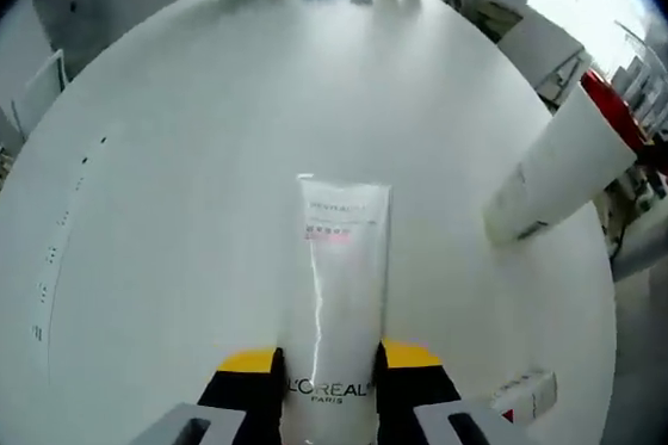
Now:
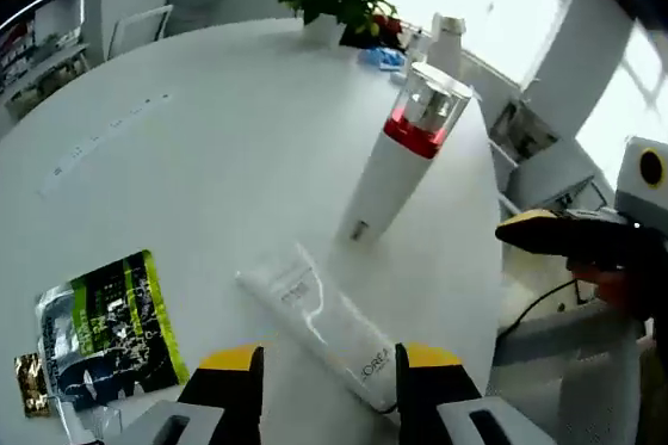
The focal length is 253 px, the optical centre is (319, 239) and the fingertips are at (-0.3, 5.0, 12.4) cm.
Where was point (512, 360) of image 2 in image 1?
[628, 274]
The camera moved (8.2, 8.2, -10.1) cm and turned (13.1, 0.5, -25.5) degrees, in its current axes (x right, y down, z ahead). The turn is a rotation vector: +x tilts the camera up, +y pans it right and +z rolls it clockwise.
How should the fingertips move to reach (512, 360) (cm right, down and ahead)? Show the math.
Same point in image 1: (628, 274)
Lens distortion: too large to triangulate
Estimated depth ≈ 18.7 cm
Right of the camera ≈ 20.5 cm
Down from the camera ≈ 12.9 cm
Offset = (right, down, depth) − fingertips = (20.5, 12.9, 18.7) − (-0.3, 5.0, 12.4) = (20.8, 7.9, 6.3) cm
If I closed now, would that point be between the fingertips? no
